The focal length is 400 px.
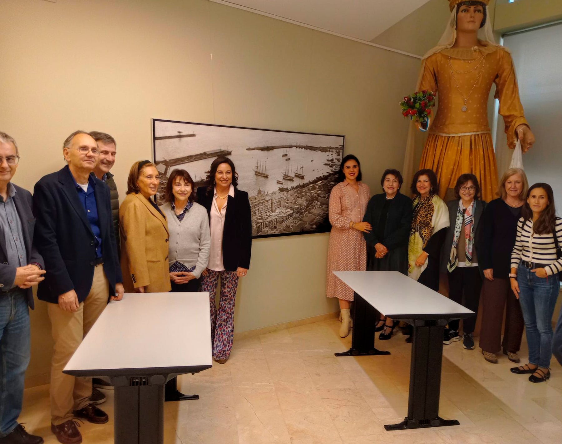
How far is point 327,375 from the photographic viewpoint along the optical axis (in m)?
2.88

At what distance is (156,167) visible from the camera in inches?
108

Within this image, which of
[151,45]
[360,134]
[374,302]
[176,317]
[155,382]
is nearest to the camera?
[155,382]

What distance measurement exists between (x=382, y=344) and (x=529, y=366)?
1081mm

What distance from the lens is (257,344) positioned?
11.1 feet

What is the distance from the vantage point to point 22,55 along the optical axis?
235 centimetres

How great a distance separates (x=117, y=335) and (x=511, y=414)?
2330 millimetres

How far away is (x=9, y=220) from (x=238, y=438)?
5.16 feet

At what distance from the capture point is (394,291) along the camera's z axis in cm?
258

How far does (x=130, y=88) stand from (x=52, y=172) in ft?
2.49

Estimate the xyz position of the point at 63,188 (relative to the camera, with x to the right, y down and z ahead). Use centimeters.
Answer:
(-107, -16, 197)

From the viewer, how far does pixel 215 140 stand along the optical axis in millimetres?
3098

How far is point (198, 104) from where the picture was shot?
3.01 meters

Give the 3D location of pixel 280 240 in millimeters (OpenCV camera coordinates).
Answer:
(-1, 163, 3594)

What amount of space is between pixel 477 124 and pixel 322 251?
5.83 feet

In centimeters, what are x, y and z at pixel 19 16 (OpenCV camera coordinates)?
(-150, -118, 232)

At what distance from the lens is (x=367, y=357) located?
3186 mm

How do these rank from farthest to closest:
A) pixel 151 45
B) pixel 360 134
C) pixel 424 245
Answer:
pixel 360 134, pixel 424 245, pixel 151 45

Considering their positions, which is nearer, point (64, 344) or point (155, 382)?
point (155, 382)

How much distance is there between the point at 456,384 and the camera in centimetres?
281

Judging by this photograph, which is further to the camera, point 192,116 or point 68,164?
point 192,116

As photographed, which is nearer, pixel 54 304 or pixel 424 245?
pixel 54 304

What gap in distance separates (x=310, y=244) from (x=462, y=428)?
1933 millimetres
